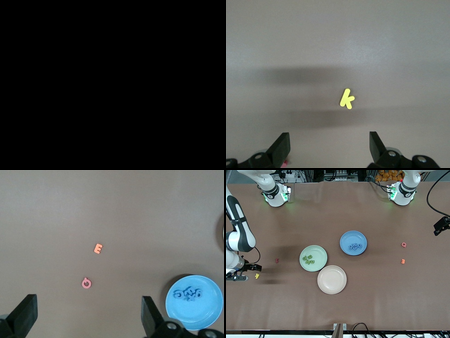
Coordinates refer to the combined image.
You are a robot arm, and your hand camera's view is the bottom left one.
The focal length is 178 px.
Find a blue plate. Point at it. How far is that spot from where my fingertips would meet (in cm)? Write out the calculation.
Where the fingertips would meet: pixel (89, 304), depth: about 16.4 cm
Blue plate: pixel (200, 317), depth: about 63.1 cm
Forward = object depth - fingertip depth = 63.1 - 16.4 = 46.7 cm
Right of the fingertips: about 36.7 cm
Down from the fingertips: about 22.7 cm
Total distance = sqrt(forward^2 + right^2 + down^2) = sqrt(46.7^2 + 36.7^2 + 22.7^2) = 63.6 cm
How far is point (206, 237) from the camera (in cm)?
61.8
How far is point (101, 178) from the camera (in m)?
0.611
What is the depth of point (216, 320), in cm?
63.8
